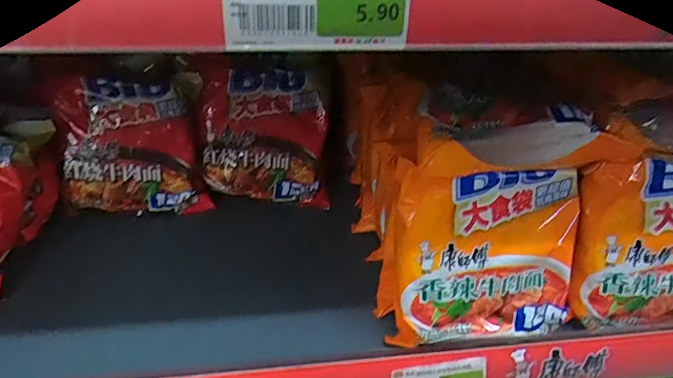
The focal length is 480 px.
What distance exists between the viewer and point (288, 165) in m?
0.526

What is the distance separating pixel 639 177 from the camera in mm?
371

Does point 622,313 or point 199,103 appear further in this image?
point 199,103

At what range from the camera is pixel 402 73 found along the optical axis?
1.391ft

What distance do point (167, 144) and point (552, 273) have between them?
37.4cm

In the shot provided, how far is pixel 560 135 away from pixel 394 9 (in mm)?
197

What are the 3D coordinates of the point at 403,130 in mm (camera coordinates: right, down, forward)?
(58, -51, 415)

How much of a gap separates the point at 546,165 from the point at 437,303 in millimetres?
133

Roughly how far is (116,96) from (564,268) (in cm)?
43.0

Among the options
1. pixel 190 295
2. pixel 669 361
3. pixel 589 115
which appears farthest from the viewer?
pixel 190 295

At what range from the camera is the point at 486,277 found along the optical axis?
14.50 inches

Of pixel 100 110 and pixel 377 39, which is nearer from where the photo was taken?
pixel 377 39

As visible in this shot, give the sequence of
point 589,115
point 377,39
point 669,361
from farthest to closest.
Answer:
point 669,361, point 589,115, point 377,39

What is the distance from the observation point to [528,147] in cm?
35.0

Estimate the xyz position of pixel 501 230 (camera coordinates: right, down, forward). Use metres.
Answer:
(0.125, 0.032, 0.364)

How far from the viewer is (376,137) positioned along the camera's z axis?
1.537 feet

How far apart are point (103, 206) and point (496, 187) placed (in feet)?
1.261

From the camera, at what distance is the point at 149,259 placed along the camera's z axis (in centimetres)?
58.6

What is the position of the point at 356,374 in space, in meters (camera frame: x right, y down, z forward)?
(0.016, 0.147, 0.381)

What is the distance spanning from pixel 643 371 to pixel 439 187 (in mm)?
264

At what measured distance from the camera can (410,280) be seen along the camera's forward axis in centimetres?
36.7

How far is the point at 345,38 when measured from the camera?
0.215 m

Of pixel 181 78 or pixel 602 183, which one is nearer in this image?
pixel 602 183
